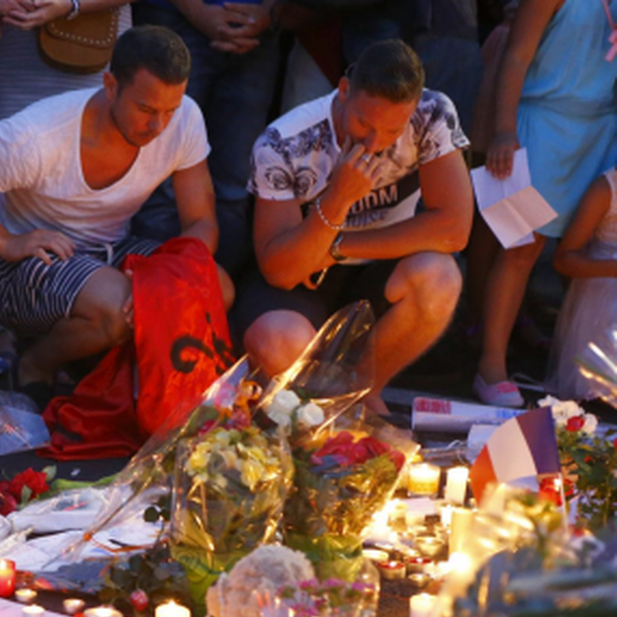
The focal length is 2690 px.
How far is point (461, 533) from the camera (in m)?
6.719
